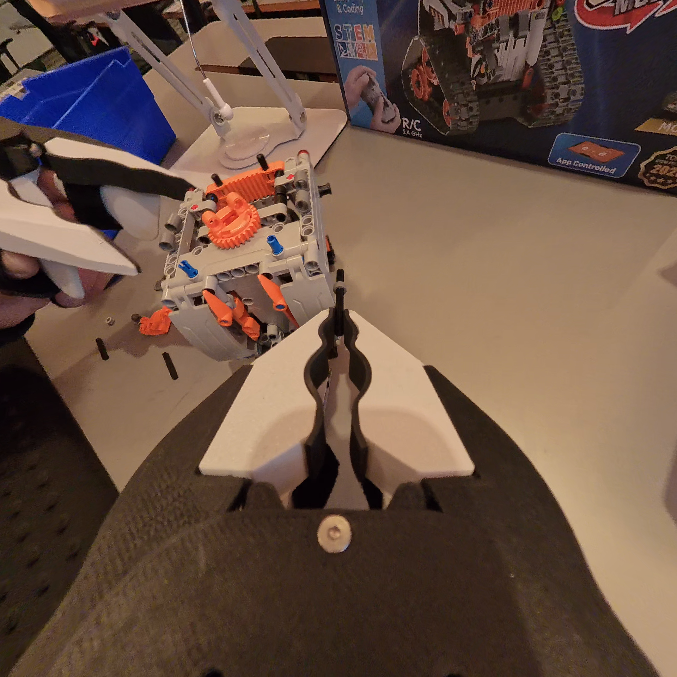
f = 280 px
Input: Does the spot at pixel 527,388 lie beyond 80 mm of the camera?
Output: Yes.
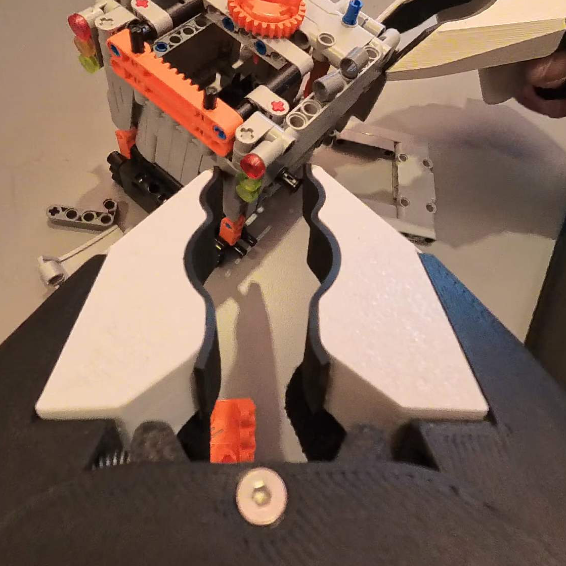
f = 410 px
Input: Does the spot at pixel 529,309 lie beyond 400 mm of the camera?
Output: No.
